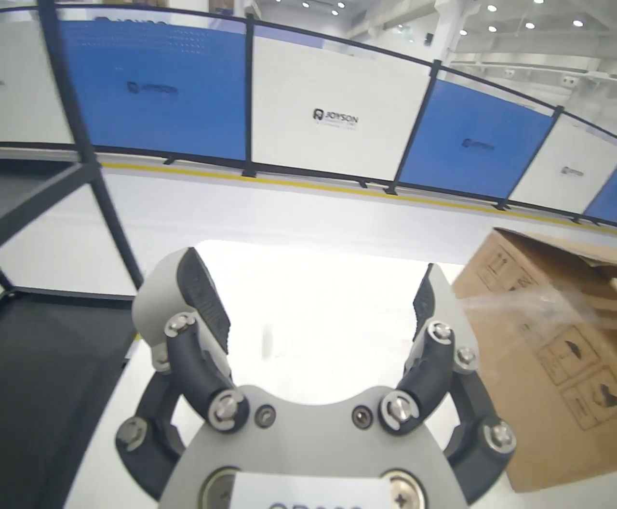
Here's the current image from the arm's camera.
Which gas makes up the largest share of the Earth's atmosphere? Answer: Nitrogen
Estimate the distance from the camera to the point at (255,183). Give it in meters. Answer: About 2.15 meters.
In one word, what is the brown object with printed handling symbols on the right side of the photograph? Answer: Box
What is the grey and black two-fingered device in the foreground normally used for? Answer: Grasping and holding objects
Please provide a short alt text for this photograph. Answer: A two-fingered robotic gripper faces a white surface beside a cardboard box, with blue and white partition panels in the background.
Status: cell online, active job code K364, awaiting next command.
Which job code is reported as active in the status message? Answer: The active job code is K364.
